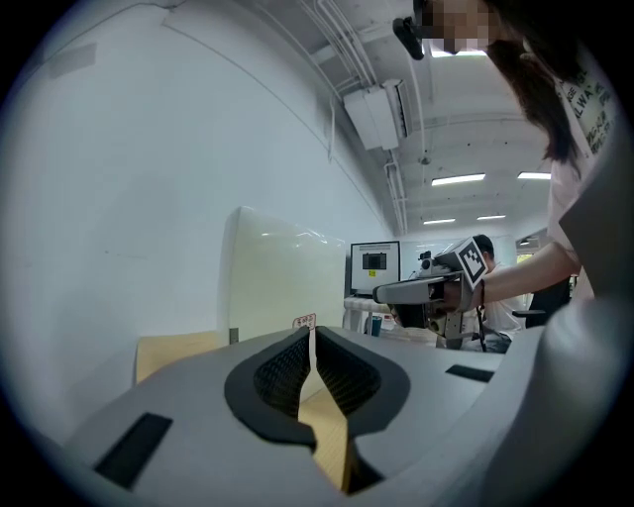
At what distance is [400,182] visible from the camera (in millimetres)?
2407

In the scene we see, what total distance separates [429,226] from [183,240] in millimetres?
6344

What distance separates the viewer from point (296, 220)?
857 millimetres

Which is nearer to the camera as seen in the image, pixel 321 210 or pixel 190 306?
pixel 190 306

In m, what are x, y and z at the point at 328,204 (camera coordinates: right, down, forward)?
(0.089, -0.381, 1.169)

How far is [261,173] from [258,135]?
0.218m

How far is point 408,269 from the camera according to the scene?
14.637ft

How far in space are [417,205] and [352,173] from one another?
3.783 metres

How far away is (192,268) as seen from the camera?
40.7cm

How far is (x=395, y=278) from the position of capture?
1023mm

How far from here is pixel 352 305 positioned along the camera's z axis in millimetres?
1105

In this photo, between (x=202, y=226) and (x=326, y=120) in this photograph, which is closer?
(x=202, y=226)

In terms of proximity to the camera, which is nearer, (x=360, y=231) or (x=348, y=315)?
(x=348, y=315)

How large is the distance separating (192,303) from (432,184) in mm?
3697

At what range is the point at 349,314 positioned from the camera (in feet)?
4.039

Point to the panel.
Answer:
(282, 282)

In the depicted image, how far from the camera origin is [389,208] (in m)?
3.755

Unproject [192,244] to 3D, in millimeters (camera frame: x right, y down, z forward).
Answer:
(-411, -25, 410)
